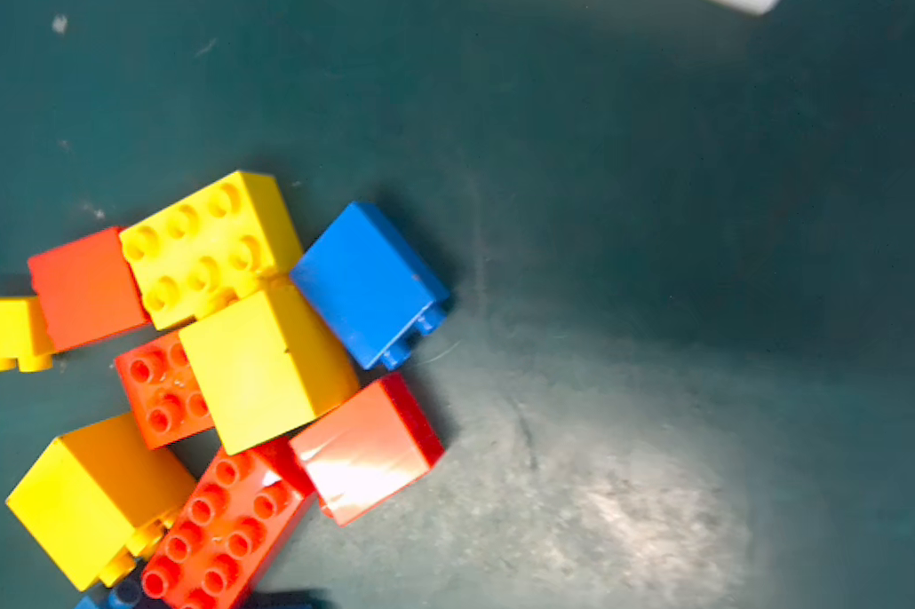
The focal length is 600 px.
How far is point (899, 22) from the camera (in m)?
0.169
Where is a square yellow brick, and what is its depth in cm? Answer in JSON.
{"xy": [99, 494], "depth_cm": 19.3}
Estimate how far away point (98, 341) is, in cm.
21.1
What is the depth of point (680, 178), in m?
0.183
